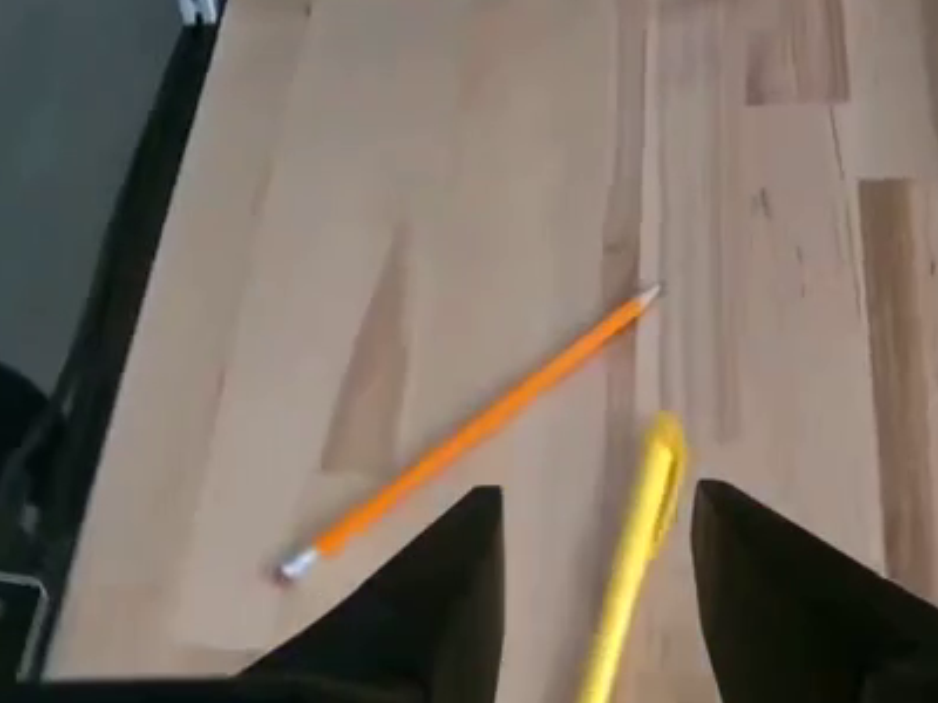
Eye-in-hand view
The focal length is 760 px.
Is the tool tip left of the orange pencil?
No.
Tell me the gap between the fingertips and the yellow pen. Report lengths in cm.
16.5 cm.
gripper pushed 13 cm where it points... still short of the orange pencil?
Yes.
